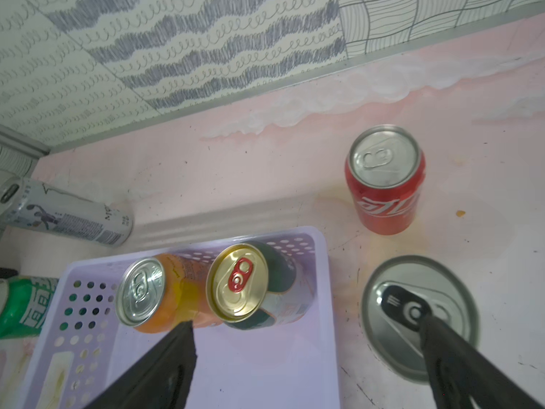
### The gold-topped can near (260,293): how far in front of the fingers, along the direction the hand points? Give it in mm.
approx. 68 mm

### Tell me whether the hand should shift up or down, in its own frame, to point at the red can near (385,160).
up

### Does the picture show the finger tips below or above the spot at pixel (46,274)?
below

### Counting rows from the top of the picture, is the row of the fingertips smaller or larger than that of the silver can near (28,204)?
larger

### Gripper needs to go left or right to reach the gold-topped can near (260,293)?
left

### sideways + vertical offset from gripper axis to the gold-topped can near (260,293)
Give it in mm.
35 mm left; 55 mm down

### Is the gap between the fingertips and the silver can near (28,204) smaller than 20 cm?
no

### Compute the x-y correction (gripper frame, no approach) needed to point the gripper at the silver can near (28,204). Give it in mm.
336 mm left; 54 mm down

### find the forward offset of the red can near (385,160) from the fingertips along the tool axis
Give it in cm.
approx. 11.9 cm

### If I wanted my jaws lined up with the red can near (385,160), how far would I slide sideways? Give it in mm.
60 mm right

